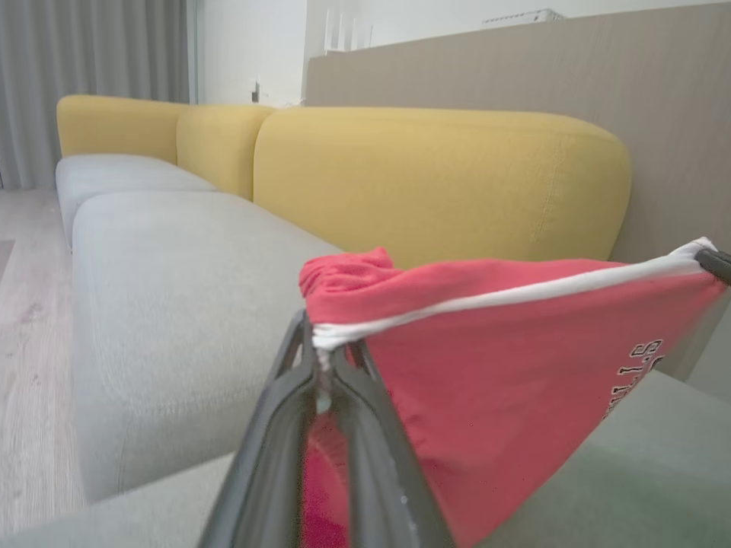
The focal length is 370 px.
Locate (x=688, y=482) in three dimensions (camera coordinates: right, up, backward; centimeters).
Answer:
(26.9, -17.4, -31.8)

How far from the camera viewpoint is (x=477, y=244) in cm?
68.6

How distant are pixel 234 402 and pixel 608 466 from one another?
36.0 cm

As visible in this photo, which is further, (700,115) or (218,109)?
(218,109)

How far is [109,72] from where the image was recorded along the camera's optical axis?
263.0 cm

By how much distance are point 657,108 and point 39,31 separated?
3466 millimetres

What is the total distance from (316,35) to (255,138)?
0.55 metres

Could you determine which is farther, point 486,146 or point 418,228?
point 418,228

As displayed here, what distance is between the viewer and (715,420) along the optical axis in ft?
1.40

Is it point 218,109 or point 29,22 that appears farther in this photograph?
point 29,22

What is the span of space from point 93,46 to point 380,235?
3053mm

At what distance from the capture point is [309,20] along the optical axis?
1.55m

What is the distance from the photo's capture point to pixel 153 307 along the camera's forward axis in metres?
0.50

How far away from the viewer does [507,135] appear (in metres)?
0.67

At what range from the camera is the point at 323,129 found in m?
1.06

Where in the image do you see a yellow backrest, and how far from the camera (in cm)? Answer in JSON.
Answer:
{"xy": [443, 183], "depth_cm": 73.2}

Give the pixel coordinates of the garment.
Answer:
[504, 365]

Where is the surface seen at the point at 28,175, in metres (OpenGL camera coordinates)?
(-2.507, 0.750, -2.483)

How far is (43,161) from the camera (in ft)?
8.25
